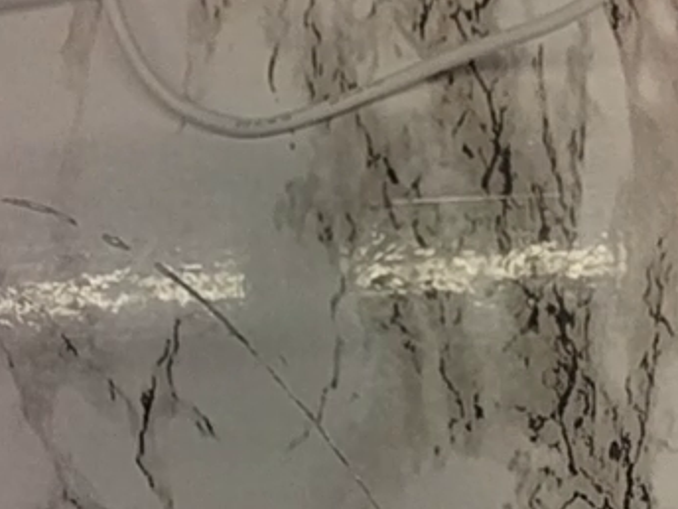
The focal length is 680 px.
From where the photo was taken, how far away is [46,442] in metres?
0.105

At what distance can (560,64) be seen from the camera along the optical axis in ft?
0.365

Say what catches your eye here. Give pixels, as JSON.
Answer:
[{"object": "white cord", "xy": [363, 93]}]

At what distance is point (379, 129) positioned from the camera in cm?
10.9

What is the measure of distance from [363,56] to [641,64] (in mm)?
51

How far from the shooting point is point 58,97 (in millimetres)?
106

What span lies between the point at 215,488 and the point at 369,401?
29mm

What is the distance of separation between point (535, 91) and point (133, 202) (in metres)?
0.069

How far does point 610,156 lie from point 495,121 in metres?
0.022

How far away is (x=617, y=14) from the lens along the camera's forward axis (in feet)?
0.368

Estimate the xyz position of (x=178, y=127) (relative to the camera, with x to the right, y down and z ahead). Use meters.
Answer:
(-0.026, -0.021, 0.107)

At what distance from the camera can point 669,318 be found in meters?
0.111

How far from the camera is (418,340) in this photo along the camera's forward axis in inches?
4.28

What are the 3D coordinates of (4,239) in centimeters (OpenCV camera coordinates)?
(-5.6, -0.3, 10.5)

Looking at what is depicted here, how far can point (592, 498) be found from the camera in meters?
0.110
